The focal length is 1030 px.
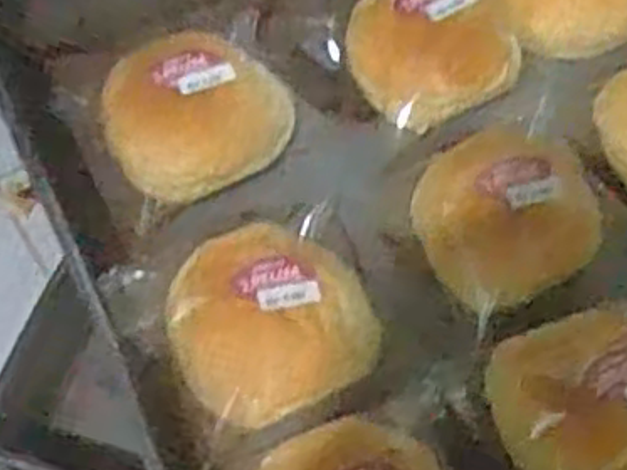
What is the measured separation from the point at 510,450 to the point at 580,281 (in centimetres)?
11.2

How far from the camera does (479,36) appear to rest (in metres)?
0.565

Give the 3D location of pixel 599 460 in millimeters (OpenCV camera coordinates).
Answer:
(127, 100, 438)

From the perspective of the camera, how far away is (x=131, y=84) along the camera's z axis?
1.800ft

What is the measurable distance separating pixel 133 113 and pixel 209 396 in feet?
0.507

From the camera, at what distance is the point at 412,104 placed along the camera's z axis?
56.4cm

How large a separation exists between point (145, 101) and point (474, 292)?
0.637ft

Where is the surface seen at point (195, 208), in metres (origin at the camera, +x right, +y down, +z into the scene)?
(-0.059, -0.013, 0.551)

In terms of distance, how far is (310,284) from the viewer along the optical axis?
1.621 feet

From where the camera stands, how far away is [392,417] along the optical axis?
1.601 ft

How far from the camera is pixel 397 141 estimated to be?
1.862 ft

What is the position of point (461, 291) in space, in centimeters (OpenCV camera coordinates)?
(7.5, 2.8, 50.3)

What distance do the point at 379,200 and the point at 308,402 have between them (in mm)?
127

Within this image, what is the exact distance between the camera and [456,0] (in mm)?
566

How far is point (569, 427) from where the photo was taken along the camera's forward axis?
0.447 m

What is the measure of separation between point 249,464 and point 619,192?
236 mm

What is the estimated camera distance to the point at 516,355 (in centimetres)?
47.4
